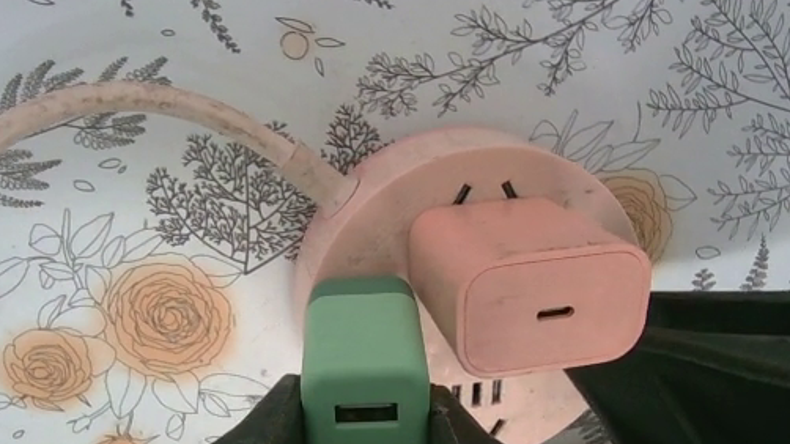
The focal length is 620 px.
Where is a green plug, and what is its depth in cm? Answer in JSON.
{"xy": [365, 384], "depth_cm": 12.2}
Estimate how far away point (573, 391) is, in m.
0.193
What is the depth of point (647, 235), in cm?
20.5
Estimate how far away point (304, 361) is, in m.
0.127
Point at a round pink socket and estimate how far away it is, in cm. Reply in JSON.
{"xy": [439, 167], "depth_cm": 15.2}
